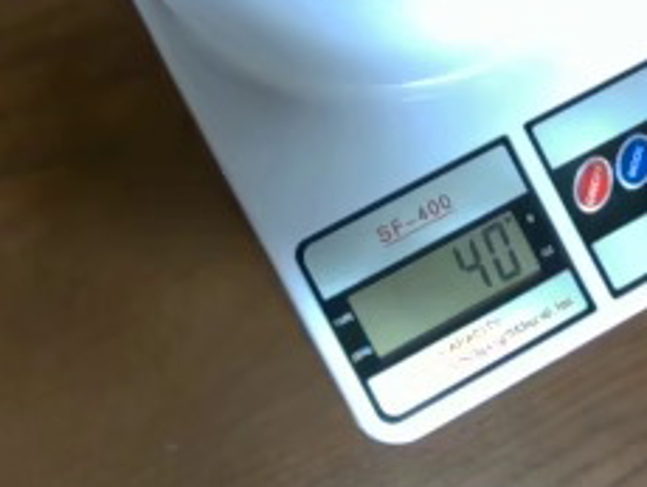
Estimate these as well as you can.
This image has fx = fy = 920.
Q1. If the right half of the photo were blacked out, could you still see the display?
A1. no

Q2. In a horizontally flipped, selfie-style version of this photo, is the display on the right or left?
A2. left

